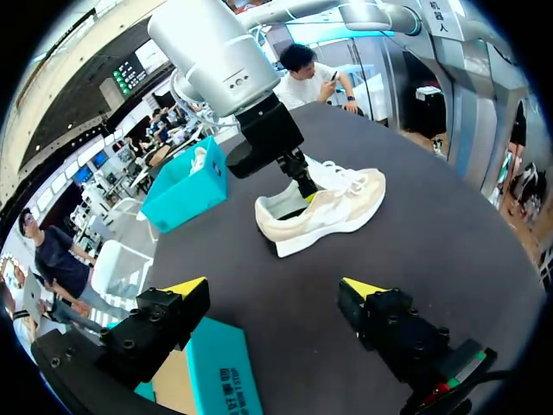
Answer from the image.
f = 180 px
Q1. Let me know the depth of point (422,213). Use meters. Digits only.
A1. 0.294

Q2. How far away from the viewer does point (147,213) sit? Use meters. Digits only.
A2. 0.531

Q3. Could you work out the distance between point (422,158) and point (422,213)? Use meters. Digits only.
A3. 0.215

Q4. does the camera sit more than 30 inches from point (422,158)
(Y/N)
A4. N.

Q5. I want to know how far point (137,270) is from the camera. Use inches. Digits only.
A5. 72.1

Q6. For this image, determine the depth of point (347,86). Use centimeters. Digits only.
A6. 110.0

